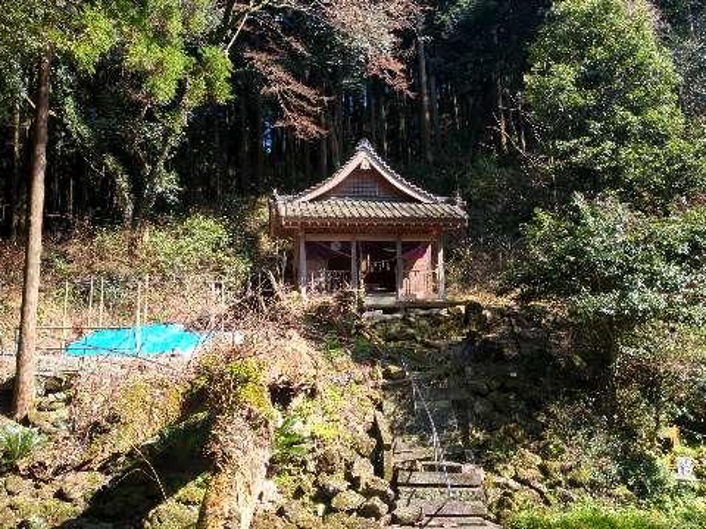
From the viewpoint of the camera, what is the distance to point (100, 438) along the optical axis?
10734 mm

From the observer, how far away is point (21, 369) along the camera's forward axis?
39.5 feet

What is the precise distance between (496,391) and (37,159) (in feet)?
29.5

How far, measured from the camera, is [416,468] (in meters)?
10.3

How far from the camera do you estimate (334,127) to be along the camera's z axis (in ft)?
101

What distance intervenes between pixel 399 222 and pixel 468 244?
6.71 m

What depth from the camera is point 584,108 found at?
19.8 metres

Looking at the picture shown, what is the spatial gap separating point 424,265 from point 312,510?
1176cm

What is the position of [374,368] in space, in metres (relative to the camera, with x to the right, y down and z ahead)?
(0.39, 1.88, 13.05)

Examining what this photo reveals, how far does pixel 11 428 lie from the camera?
36.8ft

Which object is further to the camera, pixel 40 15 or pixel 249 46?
pixel 249 46

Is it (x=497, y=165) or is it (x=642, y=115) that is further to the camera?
(x=497, y=165)

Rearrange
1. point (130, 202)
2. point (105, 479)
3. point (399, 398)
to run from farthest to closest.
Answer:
point (130, 202), point (399, 398), point (105, 479)

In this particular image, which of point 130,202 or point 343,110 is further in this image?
point 343,110

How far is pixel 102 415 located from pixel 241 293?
8.04 m

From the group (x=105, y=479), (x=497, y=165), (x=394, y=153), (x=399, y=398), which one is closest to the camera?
(x=105, y=479)

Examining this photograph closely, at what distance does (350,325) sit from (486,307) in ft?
9.83

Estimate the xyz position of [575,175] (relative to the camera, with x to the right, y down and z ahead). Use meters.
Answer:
(6.05, -2.41, 19.50)

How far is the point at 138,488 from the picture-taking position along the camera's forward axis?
32.6 feet

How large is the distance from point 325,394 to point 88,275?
1218 cm

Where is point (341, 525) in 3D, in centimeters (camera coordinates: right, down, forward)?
(-14, 333, 918)

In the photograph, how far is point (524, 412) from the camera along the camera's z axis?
11908 mm

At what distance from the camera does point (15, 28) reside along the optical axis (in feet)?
35.9
